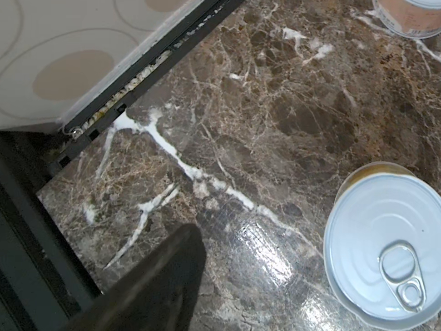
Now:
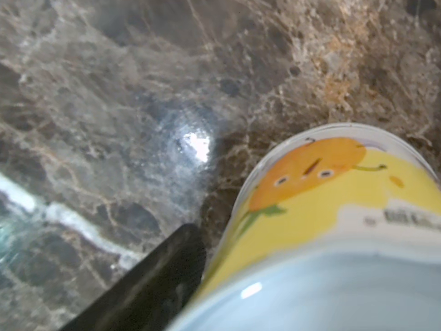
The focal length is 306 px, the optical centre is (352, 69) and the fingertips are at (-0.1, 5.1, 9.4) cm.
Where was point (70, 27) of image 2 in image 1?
[269, 130]
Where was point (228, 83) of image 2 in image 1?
[329, 148]
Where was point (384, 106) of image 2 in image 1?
[395, 152]
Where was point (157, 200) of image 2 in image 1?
[301, 202]
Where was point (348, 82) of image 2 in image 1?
[378, 143]
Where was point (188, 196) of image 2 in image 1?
[314, 199]
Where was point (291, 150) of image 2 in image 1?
[357, 173]
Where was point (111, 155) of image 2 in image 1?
[283, 182]
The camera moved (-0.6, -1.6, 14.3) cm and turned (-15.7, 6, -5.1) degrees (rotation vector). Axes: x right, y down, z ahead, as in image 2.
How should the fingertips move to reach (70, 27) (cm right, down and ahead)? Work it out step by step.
Match in image 1: (269, 130)
Lens distortion: small
Without the rotation = (269, 130) rotated by (15.7, -6, 5.1) degrees = (233, 37)
Parallax in x = 233 - 70 = 163 px
Pixels from centre = 233 - 352 = -119 px
Depth = (focal length * move right - pixels from centre * move ahead) / parallax = (306 * (-0.6) - (-119) * 14.3) / 163 = (-183.6 - (-1701.7)) / 163 = 1518.1 / 163 = 9.3 cm
Right of the camera = (x - centre x) * depth / focal length = (70 - 352) * 9.3 / 306 = -8.6 cm
Down from the camera = (y - centre y) * depth / focal length = (27 - 69) * 9.3 / 306 = -1.3 cm
From the fingertips = (right, down, depth) - fingertips = (-8.6, -1.3, 9.3) - (-0.1, 5.1, 9.4) = (-8.5, -6.4, -0.1) cm
Between the fingers? no
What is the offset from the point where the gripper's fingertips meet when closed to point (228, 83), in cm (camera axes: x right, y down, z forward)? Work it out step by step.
Match in image 1: (329, 148)
Lens distortion: small
Without the rotation = (329, 148) rotated by (15.7, -6, 5.1) degrees = (294, 59)
Parallax in x = 294 - 228 = 66 px
Pixels from centre = 294 - 352 = -58 px
Depth = (focal length * move right - pixels from centre * move ahead) / parallax = (306 * (-0.6) - (-58) * 14.3) / 66 = (-183.6 - (-829.4)) / 66 = 645.8 / 66 = 9.8 cm
Right of the camera = (x - centre x) * depth / focal length = (228 - 352) * 9.8 / 306 = -4.0 cm
Down from the camera = (y - centre y) * depth / focal length = (83 - 69) * 9.8 / 306 = 0.4 cm
From the fingertips = (right, down, depth) - fingertips = (-4.0, 0.4, 9.8) - (-0.1, 5.1, 9.4) = (-3.9, -4.7, 0.4) cm
Between the fingers? no
